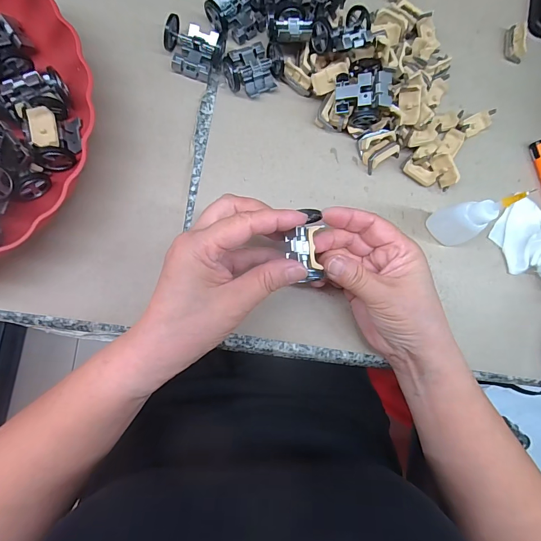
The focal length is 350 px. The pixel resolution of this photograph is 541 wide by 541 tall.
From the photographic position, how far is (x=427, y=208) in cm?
32.6

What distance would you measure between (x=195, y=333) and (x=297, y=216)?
0.096 m

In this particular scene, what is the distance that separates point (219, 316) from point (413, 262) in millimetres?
146

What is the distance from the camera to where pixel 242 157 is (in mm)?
310

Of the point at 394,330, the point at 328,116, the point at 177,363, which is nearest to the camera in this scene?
the point at 177,363

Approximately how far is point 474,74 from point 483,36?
0.162 feet

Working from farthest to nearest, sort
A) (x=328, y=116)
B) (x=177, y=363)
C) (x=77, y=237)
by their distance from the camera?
(x=328, y=116) > (x=77, y=237) > (x=177, y=363)

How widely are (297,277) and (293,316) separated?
3.21 inches

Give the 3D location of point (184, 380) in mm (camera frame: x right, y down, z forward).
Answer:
(-96, 123, 390)

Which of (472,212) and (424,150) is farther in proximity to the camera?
(424,150)

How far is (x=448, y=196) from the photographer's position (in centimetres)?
33.6

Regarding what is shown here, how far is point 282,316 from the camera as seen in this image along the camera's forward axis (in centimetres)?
29.6

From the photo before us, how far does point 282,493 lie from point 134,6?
0.403 m

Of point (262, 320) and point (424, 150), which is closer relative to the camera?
point (262, 320)

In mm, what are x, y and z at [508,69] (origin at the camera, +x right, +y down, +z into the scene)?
(245, -207, 360)

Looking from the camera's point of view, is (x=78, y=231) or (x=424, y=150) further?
(x=424, y=150)

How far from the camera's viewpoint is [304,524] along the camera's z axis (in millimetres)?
189

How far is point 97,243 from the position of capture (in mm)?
279

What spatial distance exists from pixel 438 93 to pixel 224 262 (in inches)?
10.66

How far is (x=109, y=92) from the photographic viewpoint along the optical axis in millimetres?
298

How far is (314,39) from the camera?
0.300 m

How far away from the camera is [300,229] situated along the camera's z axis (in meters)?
0.246

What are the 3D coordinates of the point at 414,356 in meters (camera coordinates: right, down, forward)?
(0.107, 0.064, 0.259)
